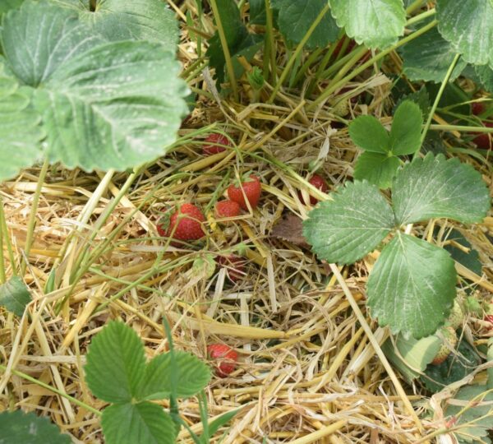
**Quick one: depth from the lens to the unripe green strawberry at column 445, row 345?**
Roughly 0.728 m.

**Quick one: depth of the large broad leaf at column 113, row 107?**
Roughly 0.541 m.

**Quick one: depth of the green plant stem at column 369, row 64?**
Roughly 0.807 m.

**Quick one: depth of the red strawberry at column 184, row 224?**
Roughly 0.759 m.

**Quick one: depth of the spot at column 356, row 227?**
Roughly 0.709 m.

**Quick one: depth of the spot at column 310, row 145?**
Roughly 0.833 m.

